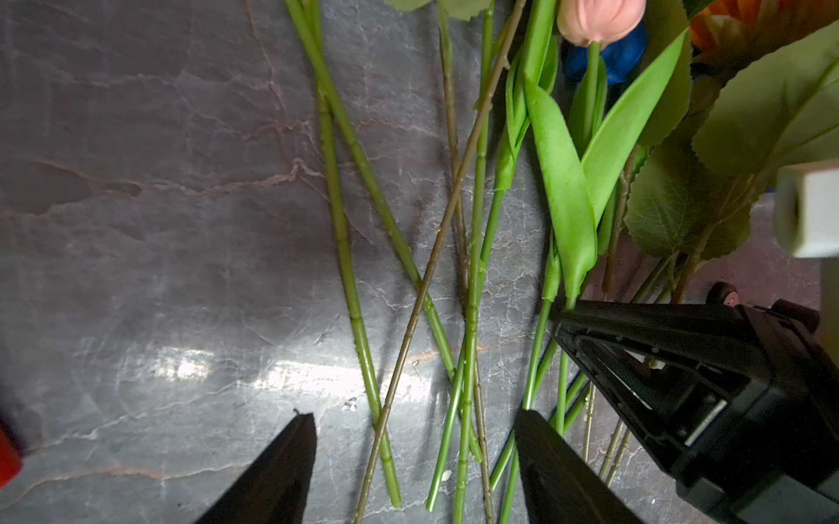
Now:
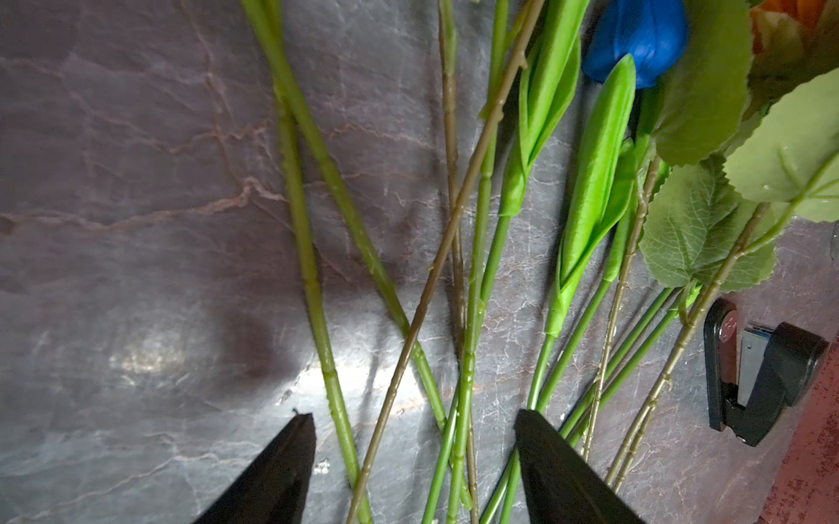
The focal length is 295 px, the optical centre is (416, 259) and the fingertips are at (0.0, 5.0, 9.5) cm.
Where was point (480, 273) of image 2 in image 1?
[479, 239]
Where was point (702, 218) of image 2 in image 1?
[681, 195]
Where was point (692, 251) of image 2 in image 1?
[674, 224]
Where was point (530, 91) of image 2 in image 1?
[514, 88]
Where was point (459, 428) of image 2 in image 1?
[467, 377]
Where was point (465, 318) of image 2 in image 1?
[468, 279]
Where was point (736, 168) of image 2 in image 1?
[702, 146]
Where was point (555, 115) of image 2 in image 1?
[536, 106]
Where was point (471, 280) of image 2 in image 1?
[471, 244]
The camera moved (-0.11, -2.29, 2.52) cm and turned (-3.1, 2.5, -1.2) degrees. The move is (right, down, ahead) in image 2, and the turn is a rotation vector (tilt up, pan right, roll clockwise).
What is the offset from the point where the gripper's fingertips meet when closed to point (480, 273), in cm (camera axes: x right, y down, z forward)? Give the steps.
In image 1: (479, 239)
Lens distortion: small
Corrected for the turn = (479, 239) rotated by (3.1, -2.5, 1.2) degrees = (467, 224)
Parallax in y = 224 - 273 = -49 px
Pixels from centre = 224 - 259 = -35 px
Depth = (focal length * move down - pixels from centre * move ahead) / parallax = (295 * (-2.29) - (-35) * 2.52) / (-49) = (-675.55 - (-88.2)) / (-49) = -587.35 / (-49) = 12.0 cm
Right of the camera = (x - centre x) * depth / focal length = (480 - 416) * 12.0 / 295 = 2.6 cm
Down from the camera = (y - centre y) * depth / focal length = (273 - 259) * 12.0 / 295 = 0.6 cm
From the fingertips = (right, down, depth) - fingertips = (2.6, 0.6, 12.0) - (0.0, 5.0, 9.5) = (2.6, -4.4, 2.5) cm
Between the fingers? no
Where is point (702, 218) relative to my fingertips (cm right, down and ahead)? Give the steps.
In image 1: (681, 195)
Lens distortion: small
Corrected for the turn = (681, 195) rotated by (3.1, -2.5, 1.2) degrees = (663, 186)
Parallax in x = 663 - 702 = -39 px
Pixels from centre = 663 - 416 = 247 px
Depth = (focal length * move right - pixels from centre * move ahead) / parallax = (295 * (-0.11) - 247 * 2.52) / (-39) = (-32.45 - 622.44) / (-39) = -654.89 / (-39) = 16.8 cm
Right of the camera ~ 16.4 cm
Down from the camera ~ -2.2 cm
From the fingertips = (right, down, depth) - fingertips = (16.4, -2.2, 16.8) - (0.0, 5.0, 9.5) = (16.4, -7.2, 7.3) cm
Between the fingers? no
